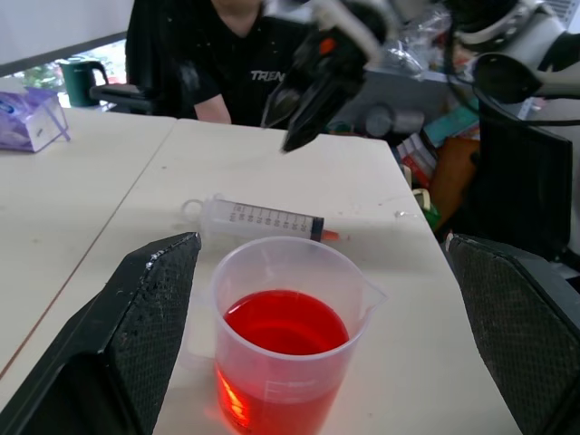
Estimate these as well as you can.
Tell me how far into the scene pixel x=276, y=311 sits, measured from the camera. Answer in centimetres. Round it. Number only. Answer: 25
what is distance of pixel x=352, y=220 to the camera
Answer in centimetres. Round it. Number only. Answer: 46
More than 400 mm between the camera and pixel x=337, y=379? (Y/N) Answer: N.
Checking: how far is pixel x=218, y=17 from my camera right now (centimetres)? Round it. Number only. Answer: 84
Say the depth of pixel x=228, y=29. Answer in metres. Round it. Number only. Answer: 0.84
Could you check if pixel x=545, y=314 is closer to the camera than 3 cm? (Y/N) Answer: N.
